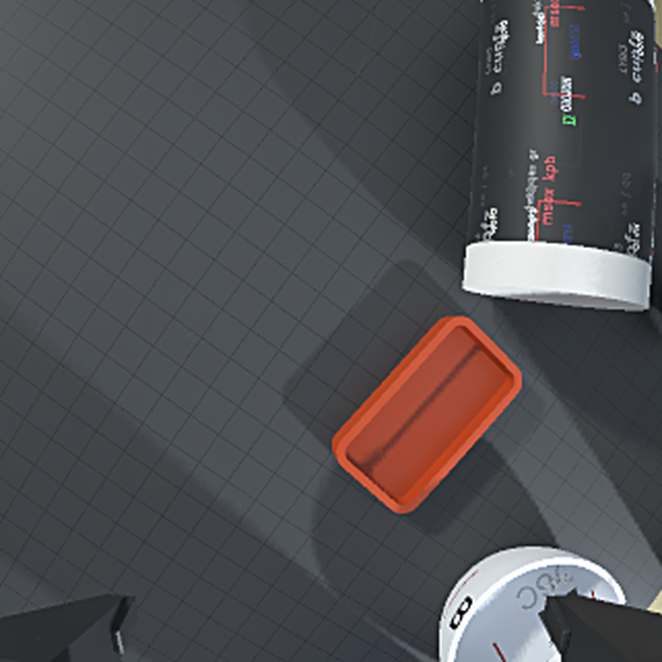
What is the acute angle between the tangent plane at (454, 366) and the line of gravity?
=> 90°
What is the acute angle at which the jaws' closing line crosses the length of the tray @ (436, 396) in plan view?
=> 47°
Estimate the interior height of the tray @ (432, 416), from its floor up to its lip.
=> 1.0cm
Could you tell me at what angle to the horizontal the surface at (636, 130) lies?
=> 18°
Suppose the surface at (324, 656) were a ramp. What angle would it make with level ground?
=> 0°
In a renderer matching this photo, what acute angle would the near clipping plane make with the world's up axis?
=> 82°
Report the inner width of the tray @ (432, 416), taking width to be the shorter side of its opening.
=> 3.5cm
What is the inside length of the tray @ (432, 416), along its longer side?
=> 6.8cm
